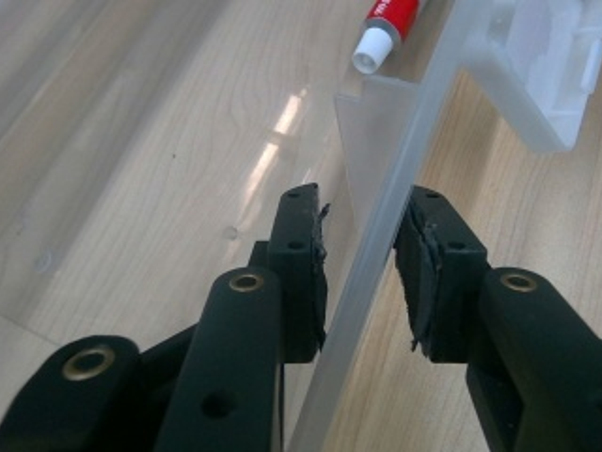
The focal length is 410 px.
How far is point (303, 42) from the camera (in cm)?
21.6
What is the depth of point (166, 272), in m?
0.18
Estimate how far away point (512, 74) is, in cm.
10.3
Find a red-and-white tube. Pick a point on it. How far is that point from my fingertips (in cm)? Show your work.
Where the fingertips would meet: pixel (368, 249), depth ≈ 11.2 cm
Red-and-white tube: pixel (394, 32), depth ≈ 18.8 cm
Forward = object depth - fingertip depth = 18.8 - 11.2 = 7.6 cm
Right of the fingertips ≈ 1.9 cm
Down from the fingertips ≈ -9.6 cm
Total distance = √(forward² + right² + down²) = √(7.6² + 1.9² + (-9.6)²) = 12.4 cm
